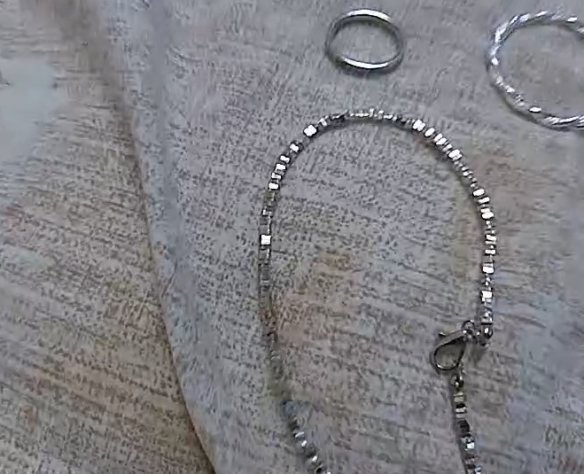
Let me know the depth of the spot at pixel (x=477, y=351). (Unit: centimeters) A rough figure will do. 10
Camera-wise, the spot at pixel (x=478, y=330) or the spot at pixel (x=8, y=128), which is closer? spot at pixel (x=478, y=330)
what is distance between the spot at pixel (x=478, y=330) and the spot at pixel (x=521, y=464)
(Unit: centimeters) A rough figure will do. 3
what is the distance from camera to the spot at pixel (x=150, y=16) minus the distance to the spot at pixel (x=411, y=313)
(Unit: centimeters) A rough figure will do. 3
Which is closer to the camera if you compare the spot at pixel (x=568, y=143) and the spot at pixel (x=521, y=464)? spot at pixel (x=521, y=464)
